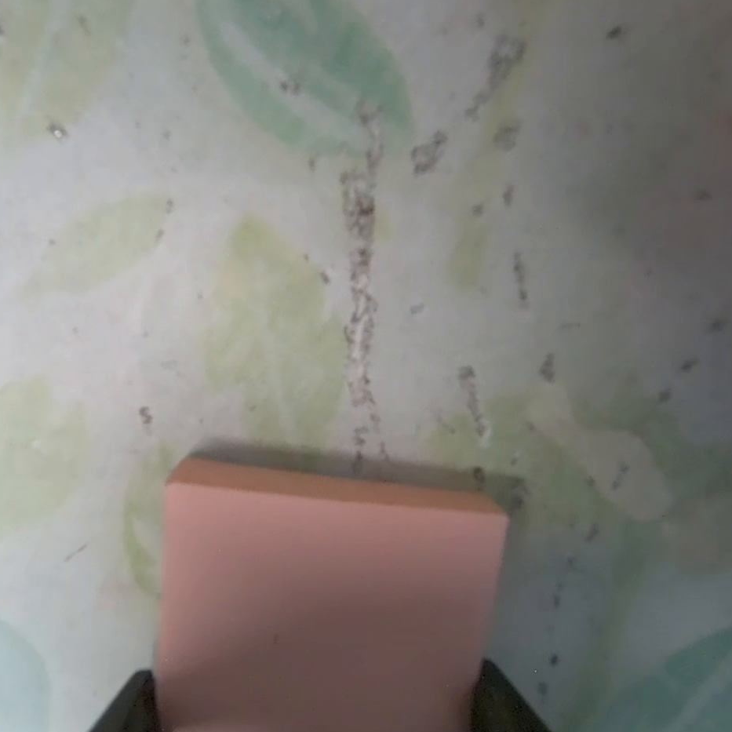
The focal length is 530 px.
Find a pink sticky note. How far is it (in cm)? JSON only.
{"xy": [325, 580], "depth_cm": 7.9}
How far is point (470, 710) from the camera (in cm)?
8.3
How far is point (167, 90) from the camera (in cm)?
7.7
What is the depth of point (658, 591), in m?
0.09
